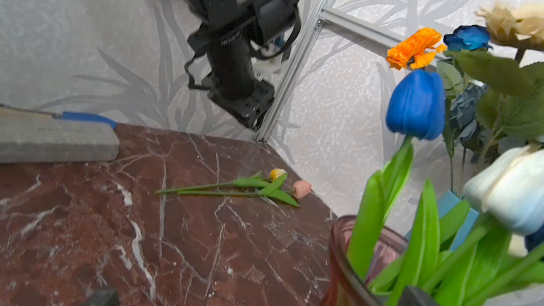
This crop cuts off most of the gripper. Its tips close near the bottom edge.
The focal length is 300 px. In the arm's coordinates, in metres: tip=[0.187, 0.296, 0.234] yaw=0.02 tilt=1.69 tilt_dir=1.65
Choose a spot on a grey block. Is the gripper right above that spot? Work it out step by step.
Grey block: pixel (26, 140)
Spot straight below the gripper: below the picture
Gap right in the picture ≈ -0.258 m
Gap up in the picture ≈ 0.314 m
Picture right, in the arm's axes = (cos(yaw), sin(yaw)) = (cos(0.02), sin(0.02)) = (1.000, 0.020)
Picture up, in the arm's axes = (-sin(yaw), cos(yaw)) = (-0.020, 1.000)
Move = gap right · picture right + gap up · picture up = -0.258 · (1.000, 0.020) + 0.314 · (-0.020, 1.000) = (-0.264, 0.309) m
New position = tip + move = (0.187, 0.296) + (-0.264, 0.309) = (-0.077, 0.605) m
Length of the move = √((-0.264)² + 0.309²) = 0.406 m
Lined up (within 0.02 m)? 0.406 ≥ 0.02, so no
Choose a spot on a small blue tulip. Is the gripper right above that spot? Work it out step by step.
Small blue tulip: pixel (415, 108)
Spot straight below the gripper: below the picture
Gap right in the picture ≈ 0.082 m
Gap up in the picture ≈ 0.107 m
Picture right, in the arm's axes = (cos(yaw), sin(yaw)) = (cos(0.02), sin(0.02)) = (1.000, 0.020)
Picture up, in the arm's axes = (-sin(yaw), cos(yaw)) = (-0.020, 1.000)
Move = gap right · picture right + gap up · picture up = 0.082 · (1.000, 0.020) + 0.107 · (-0.020, 1.000) = (0.080, 0.109) m
New position = tip + move = (0.187, 0.296) + (0.080, 0.109) = (0.267, 0.405) m
Length of the move = √(0.080² + 0.109²) = 0.135 m
Lined up (within 0.02 m)? 0.135 ≥ 0.02, so no
